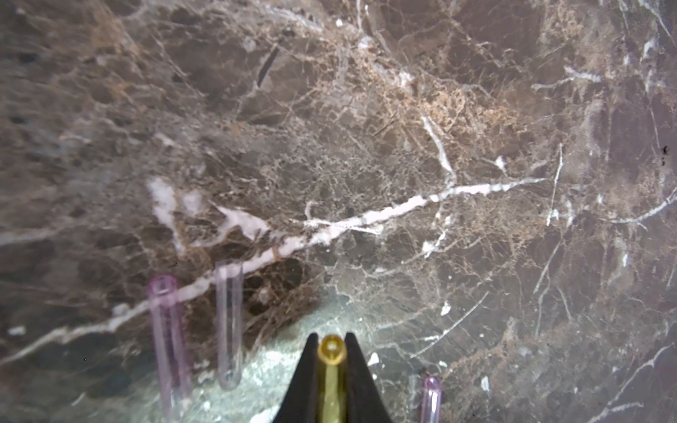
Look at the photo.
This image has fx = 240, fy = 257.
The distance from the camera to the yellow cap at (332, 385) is 7.5 centimeters.
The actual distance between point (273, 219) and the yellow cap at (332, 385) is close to 6.0 centimeters.
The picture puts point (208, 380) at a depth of 9.6 centimeters.
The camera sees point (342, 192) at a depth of 11.1 centimeters.
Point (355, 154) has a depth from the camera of 11.2 centimeters.
